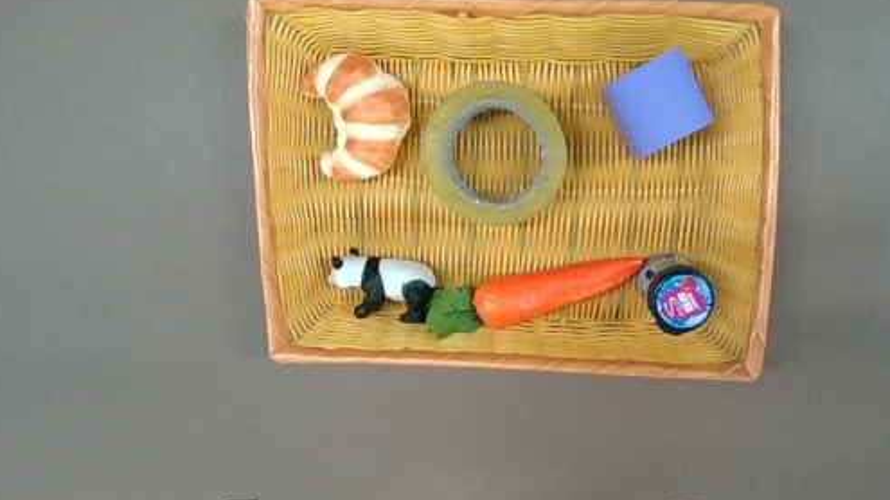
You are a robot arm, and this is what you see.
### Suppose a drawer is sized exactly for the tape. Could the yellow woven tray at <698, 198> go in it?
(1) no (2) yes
1

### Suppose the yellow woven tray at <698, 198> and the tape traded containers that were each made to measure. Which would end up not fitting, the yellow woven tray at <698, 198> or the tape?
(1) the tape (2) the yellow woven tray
2

